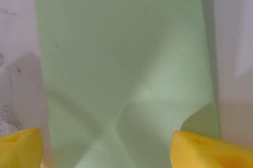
Q1. How far away along the pointing direction is the paper seen at [117, 32] from the gripper fingertips? (Unit: inches) No need to be exact.
A1. 1 inch

